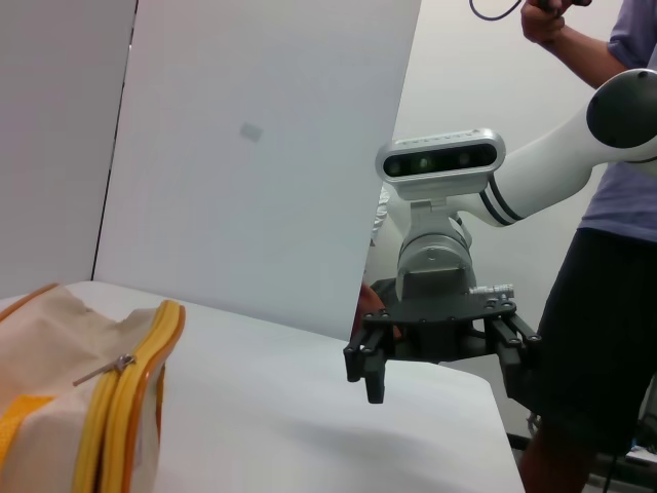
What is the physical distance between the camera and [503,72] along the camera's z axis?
177.0cm

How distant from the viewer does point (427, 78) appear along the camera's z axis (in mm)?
1799

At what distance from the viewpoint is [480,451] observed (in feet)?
1.980

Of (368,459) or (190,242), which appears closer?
(368,459)

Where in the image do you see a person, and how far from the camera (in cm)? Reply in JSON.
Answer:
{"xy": [606, 267], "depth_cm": 91.7}

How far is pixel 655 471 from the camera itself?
127.6cm

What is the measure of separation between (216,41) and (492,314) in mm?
615

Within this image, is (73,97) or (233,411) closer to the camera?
(233,411)

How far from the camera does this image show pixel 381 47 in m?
0.873

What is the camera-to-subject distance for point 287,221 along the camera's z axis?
918 millimetres

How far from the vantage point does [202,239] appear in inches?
36.87

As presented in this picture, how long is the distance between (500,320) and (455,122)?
1406 mm

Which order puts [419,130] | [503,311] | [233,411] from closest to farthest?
1. [503,311]
2. [233,411]
3. [419,130]

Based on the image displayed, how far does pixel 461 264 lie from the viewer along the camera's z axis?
52.2 cm

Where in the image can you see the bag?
(51, 339)

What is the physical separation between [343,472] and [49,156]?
1.803 ft

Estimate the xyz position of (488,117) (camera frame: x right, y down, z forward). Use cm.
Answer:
(47.3, -37.6, 179.0)

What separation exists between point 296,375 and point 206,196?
0.340 meters

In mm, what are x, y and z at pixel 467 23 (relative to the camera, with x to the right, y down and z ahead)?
(408, -635, 1765)
